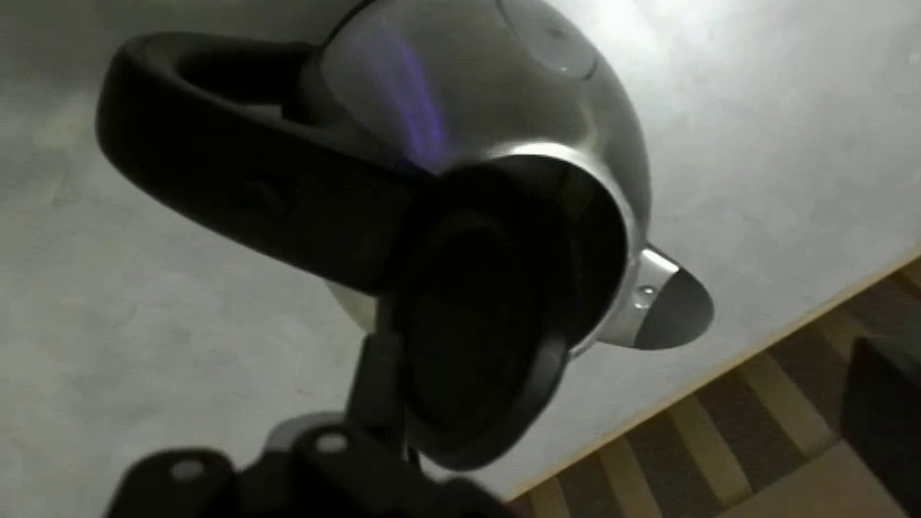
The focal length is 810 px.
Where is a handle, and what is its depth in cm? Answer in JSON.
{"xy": [282, 183], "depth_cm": 23.5}
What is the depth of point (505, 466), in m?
0.568
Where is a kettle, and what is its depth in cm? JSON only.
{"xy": [286, 139], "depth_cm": 23.3}
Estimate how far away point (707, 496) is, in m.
0.569
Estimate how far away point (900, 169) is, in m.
0.505
